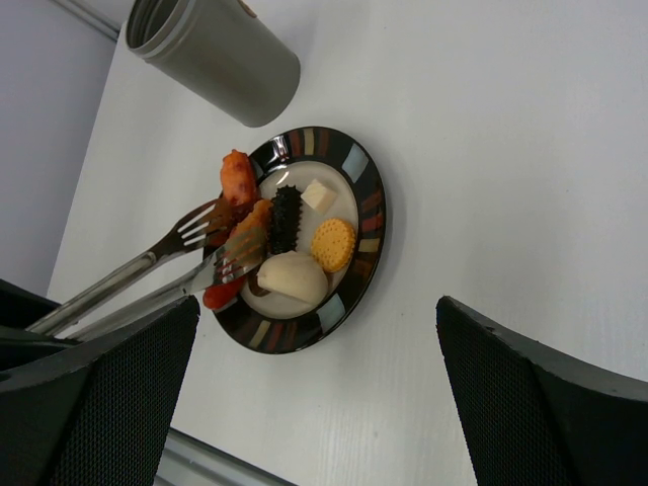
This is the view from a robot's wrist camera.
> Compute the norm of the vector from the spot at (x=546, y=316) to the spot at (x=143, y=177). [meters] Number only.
0.583
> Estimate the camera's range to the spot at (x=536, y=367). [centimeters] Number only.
8.3
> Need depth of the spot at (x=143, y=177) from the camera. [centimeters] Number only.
62.0
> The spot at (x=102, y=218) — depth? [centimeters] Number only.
66.8
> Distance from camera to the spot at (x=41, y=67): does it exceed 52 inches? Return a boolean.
false
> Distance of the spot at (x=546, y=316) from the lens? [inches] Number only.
10.2
